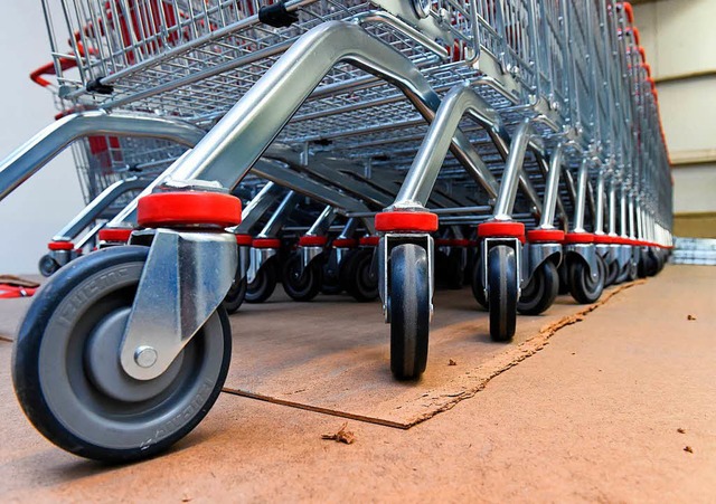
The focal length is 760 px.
estimated width of the gray rubber wheel at [95, 373]: 5.0 inches.
depth at the metal tube leg at [512, 172]: 36.4 inches.
length of the red plastic wheel cap at [189, 209]: 2.5 inches.
est. distance the red plastic wheel cap at [189, 209] to the gray rubber wheel at [95, 373]: 4.4 inches.
the red plastic wheel cap at [189, 209] depth: 18.5 inches.
the gray rubber wheel at [95, 373] z-depth: 17.6 inches.
